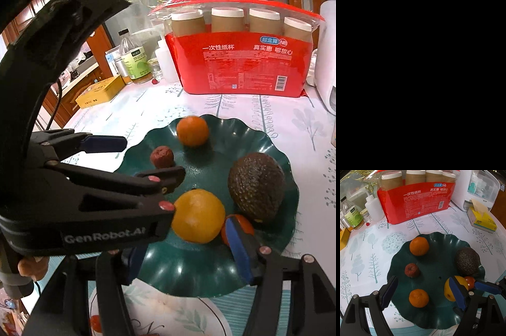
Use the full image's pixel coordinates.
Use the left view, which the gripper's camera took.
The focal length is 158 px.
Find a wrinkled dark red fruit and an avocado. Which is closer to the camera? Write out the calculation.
Wrinkled dark red fruit: at (162, 155), depth ≈ 20.4 cm
Avocado: at (256, 187), depth ≈ 13.1 cm
Compare the depths: 13.1 < 20.4
Closer: avocado
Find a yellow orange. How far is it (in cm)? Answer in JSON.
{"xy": [197, 216], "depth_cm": 13.2}
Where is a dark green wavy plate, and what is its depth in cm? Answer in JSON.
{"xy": [188, 276], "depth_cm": 14.1}
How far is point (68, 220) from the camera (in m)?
0.041
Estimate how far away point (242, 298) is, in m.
0.127
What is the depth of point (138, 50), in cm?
33.0
